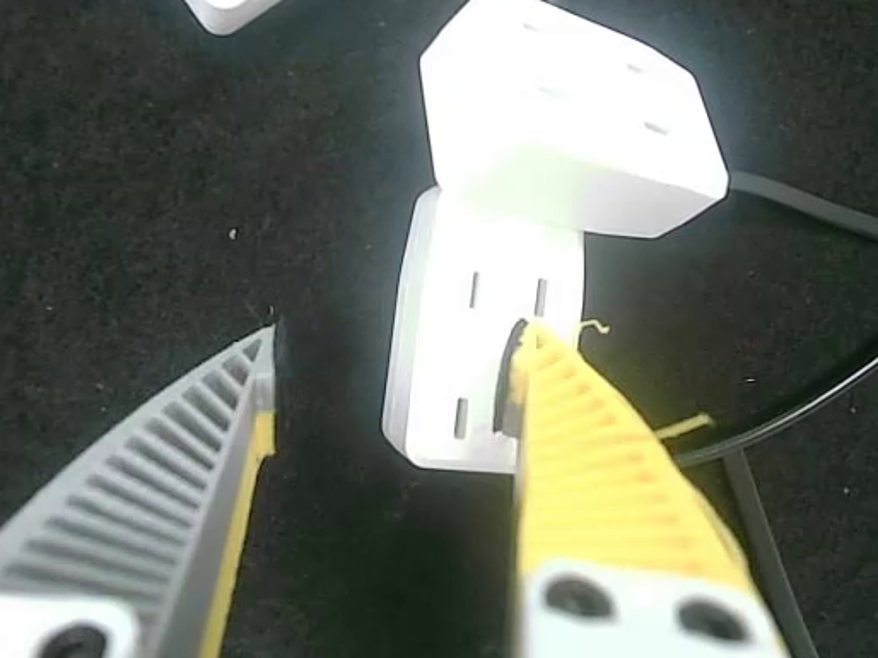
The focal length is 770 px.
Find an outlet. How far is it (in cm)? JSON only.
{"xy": [484, 270], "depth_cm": 13.3}
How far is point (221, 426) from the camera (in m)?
0.105
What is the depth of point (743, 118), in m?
0.163
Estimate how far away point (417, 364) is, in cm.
13.1
